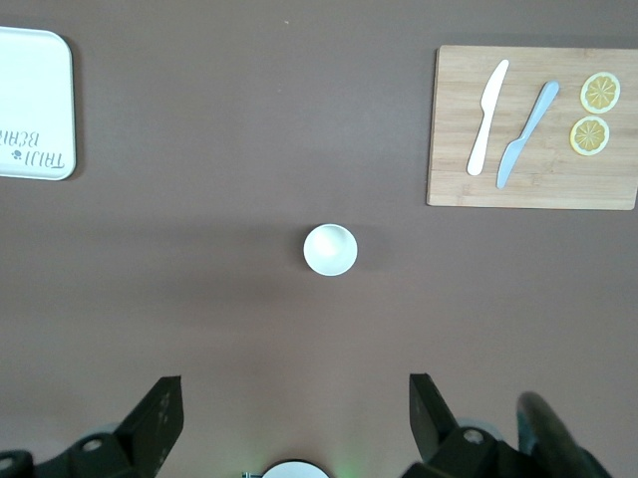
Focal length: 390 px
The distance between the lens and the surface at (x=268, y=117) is 60.0 cm.
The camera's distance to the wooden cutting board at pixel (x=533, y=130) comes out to 59.3 cm.
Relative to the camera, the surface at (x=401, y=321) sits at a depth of 66.2 cm.
